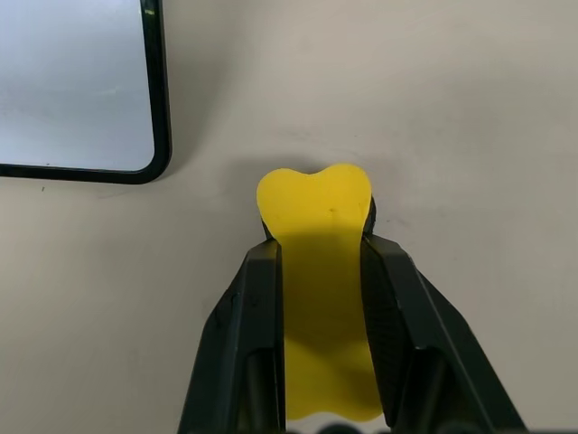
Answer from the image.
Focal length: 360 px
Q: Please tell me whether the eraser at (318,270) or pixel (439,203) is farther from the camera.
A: The farther one is pixel (439,203).
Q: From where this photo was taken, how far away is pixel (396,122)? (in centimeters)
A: 11.0 centimeters, roughly.
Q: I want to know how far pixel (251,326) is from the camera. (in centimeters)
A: 6.4 centimeters or so.
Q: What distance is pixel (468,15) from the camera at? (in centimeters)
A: That's 10.6 centimeters.
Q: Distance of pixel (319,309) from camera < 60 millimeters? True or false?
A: false
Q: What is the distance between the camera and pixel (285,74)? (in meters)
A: Roughly 0.107 meters.
